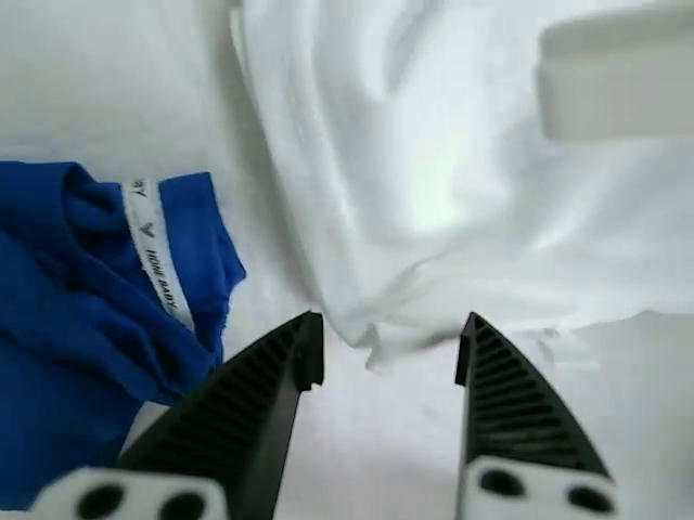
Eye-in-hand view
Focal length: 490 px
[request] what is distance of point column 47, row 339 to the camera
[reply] 6.5 inches
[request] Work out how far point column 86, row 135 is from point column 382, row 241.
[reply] 4.3 inches
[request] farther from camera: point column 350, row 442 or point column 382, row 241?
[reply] Point column 350, row 442
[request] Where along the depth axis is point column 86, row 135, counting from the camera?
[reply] 6.7 inches
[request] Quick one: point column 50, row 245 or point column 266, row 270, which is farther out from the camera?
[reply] Point column 266, row 270
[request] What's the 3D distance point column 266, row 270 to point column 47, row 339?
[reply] 3.0 inches
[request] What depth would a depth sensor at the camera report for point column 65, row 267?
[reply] 6.4 inches
